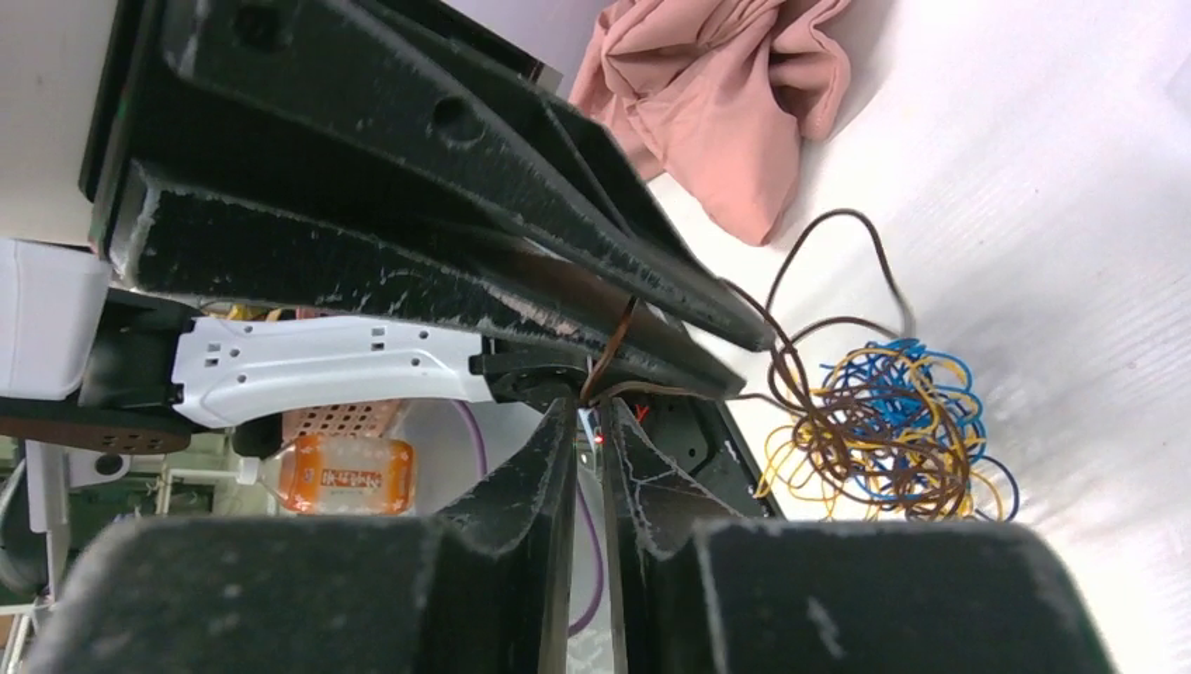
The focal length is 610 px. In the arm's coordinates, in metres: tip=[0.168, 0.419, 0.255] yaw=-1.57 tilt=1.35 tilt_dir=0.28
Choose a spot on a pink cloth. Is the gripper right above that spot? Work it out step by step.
Pink cloth: at (712, 76)
Spot straight below the gripper: (972, 476)
Error right in the image: about -0.091 m
Error up in the image: about 0.272 m
Image right, in the arm's axes = (cos(yaw), sin(yaw)) = (cos(-1.57), sin(-1.57)) = (0.001, -1.000)
Image up, in the arm's axes = (-sin(yaw), cos(yaw)) = (1.000, 0.001)
Move = error right * image right + error up * image up = -0.091 * (0.001, -1.000) + 0.272 * (1.000, 0.001) = (0.272, 0.091) m
Goal = tip + move = (0.168, 0.419) + (0.272, 0.091) = (0.440, 0.510) m
Distance to move = sqrt(0.272^2 + 0.091^2) = 0.287 m
Lined up (within 0.02 m)? 0.287 >= 0.02, so no
